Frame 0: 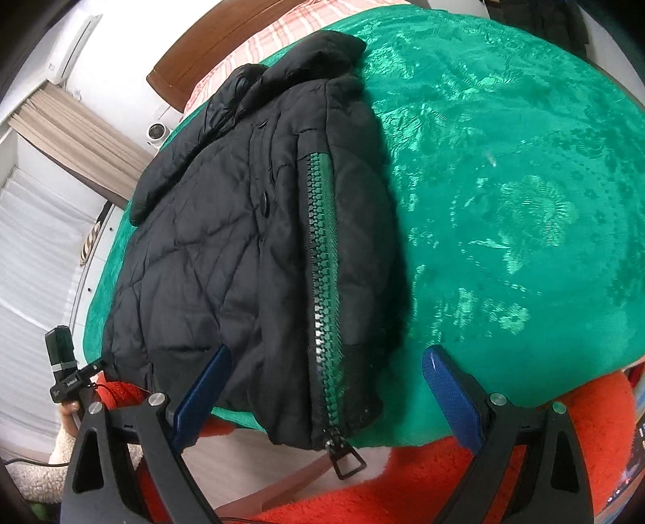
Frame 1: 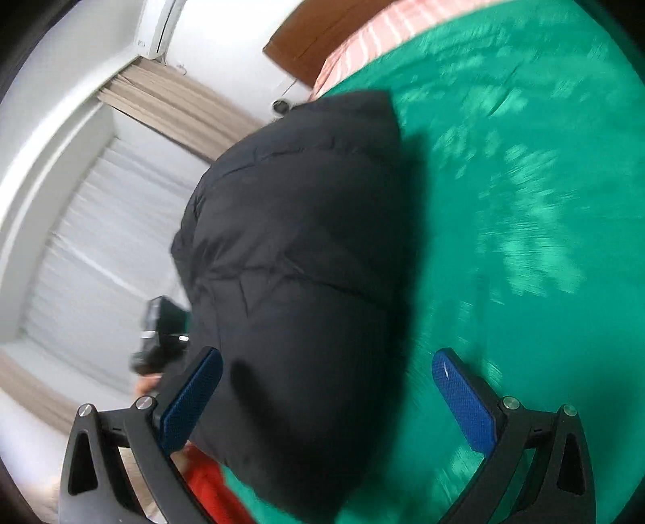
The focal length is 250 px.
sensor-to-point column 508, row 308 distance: 9.0 centimeters
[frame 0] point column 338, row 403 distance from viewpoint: 9.4 centimeters
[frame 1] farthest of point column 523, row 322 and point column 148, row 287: point column 148, row 287
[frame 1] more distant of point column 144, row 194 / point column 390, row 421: point column 144, row 194
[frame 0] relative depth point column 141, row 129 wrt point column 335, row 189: 145.6 centimeters
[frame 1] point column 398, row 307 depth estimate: 14.6 centimeters
